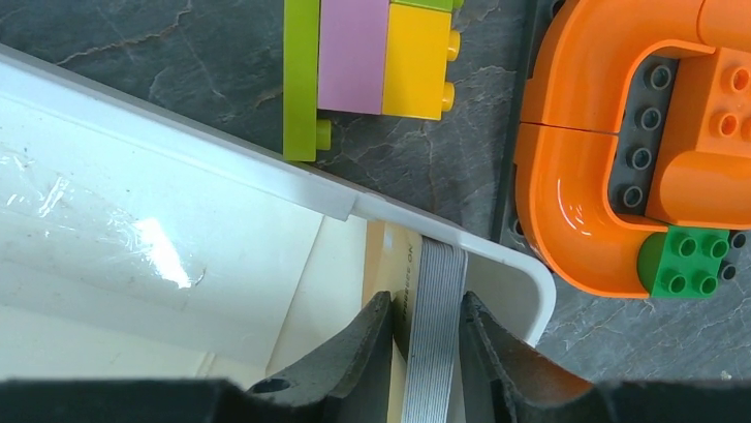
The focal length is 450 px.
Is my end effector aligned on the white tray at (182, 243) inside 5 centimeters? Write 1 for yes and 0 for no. 0
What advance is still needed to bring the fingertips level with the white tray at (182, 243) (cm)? Approx. 2.4 centimeters.
